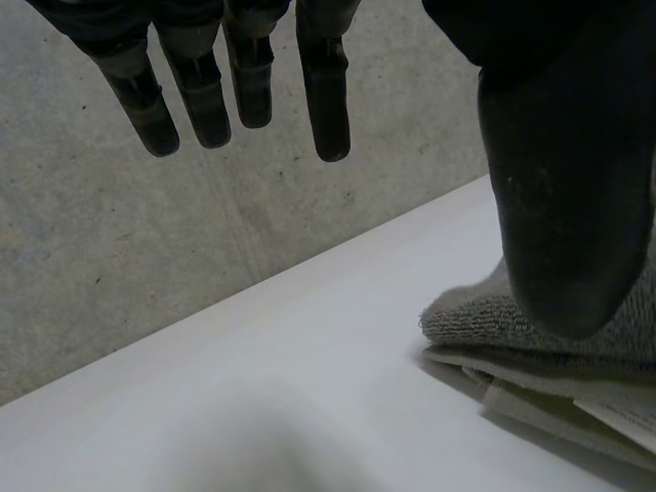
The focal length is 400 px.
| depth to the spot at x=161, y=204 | 57.5 centimetres |
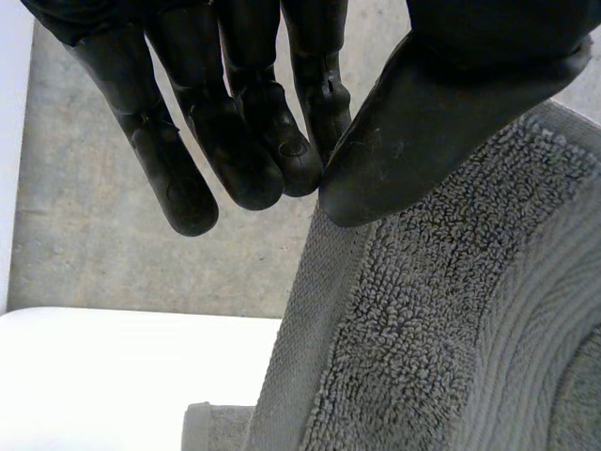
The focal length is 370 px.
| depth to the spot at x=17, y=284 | 52.2 centimetres |
